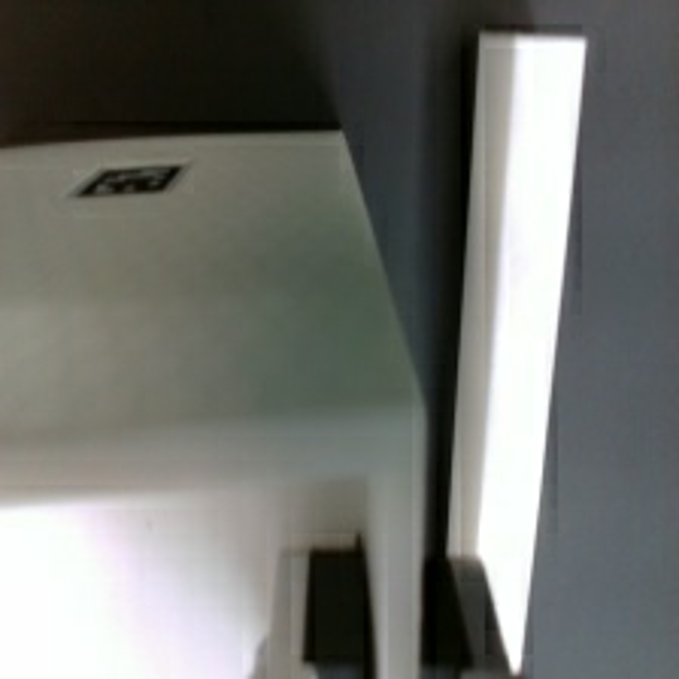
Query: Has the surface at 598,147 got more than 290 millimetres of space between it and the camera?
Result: No.
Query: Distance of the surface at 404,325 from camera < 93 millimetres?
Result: No.
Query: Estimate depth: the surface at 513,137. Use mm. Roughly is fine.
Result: Approx. 140 millimetres.
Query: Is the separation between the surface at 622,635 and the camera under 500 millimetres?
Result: Yes.
